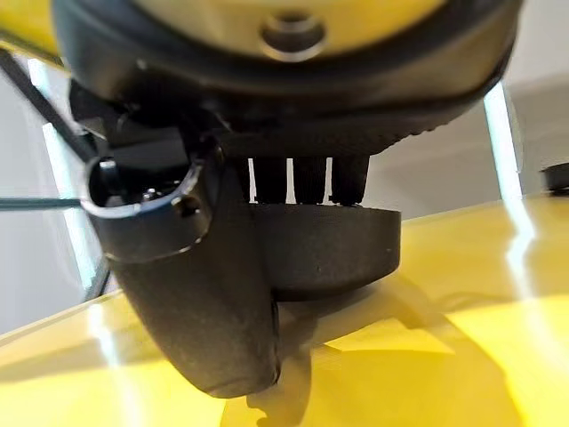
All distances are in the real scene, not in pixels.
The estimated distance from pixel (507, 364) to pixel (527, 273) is 7.2 cm.
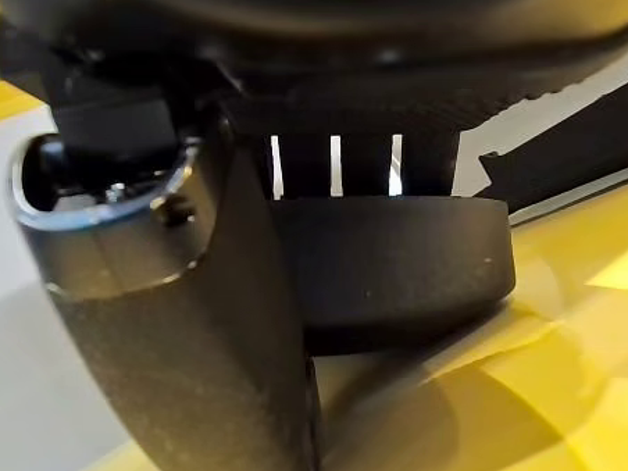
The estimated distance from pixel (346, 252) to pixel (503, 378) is 5.1 cm.
